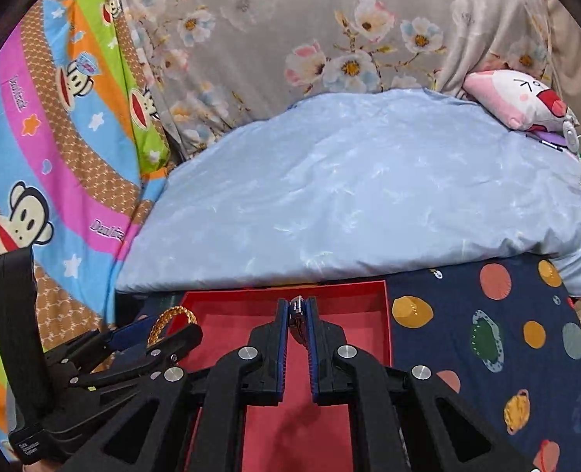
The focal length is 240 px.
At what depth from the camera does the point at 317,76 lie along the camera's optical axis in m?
0.785

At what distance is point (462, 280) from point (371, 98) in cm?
78.9

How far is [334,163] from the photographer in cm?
47.1

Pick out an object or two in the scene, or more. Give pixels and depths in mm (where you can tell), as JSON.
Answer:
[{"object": "pink plush pillow", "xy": [521, 99]}, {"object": "bangle", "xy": [168, 316]}, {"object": "dark blue planet-print cloth", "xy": [490, 336], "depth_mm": 161}, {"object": "dark link watch band", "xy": [297, 306]}]

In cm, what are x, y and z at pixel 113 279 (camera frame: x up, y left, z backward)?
(-8.6, 37.5, -40.0)

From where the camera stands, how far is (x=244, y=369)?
6.9cm

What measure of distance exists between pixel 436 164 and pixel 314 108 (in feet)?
1.992

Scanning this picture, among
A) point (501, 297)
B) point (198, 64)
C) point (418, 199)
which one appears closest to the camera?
point (501, 297)

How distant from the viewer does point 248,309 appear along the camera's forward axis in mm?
272

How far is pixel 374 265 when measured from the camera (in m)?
0.253

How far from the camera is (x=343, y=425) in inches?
6.18

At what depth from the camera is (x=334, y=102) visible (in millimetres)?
801

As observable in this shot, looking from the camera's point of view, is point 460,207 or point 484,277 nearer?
point 484,277

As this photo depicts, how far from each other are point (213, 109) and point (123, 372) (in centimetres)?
107.4

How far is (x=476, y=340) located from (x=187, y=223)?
0.505 m

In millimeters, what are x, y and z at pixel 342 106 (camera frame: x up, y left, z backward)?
(476, -186, -774)

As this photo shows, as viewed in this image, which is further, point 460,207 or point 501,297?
point 460,207

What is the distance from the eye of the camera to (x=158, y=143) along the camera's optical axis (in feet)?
2.607
